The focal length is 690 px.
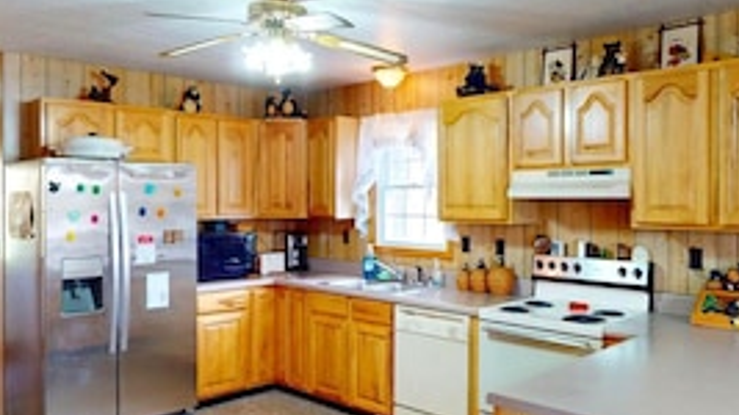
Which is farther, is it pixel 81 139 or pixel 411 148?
pixel 411 148

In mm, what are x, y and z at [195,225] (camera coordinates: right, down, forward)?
(-1115, 142, 4710)

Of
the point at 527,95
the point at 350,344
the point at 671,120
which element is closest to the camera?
the point at 671,120

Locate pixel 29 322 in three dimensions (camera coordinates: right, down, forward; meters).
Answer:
(-1.97, 0.70, 4.25)

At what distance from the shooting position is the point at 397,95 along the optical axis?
5.18 meters

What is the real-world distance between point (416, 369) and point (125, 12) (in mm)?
2515

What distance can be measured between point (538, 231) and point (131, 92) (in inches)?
120

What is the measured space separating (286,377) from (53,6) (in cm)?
290

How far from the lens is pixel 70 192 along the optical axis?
4.20m

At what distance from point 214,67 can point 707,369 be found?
3873mm

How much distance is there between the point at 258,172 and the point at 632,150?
3073 mm

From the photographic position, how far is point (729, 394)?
1965 millimetres

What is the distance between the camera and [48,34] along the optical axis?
13.8ft

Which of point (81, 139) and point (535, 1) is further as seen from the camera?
point (81, 139)

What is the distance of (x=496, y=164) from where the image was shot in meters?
4.06

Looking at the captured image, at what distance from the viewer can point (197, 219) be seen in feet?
16.6

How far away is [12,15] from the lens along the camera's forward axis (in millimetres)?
3823

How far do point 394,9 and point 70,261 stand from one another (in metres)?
2.35

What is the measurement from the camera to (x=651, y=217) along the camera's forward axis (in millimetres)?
3288

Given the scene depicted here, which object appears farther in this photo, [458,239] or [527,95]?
[458,239]

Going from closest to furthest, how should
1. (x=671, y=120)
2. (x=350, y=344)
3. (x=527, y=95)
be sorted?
(x=671, y=120), (x=527, y=95), (x=350, y=344)

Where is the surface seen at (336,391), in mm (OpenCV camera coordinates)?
(-204, 1298, 4760)

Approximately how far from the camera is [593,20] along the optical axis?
141 inches
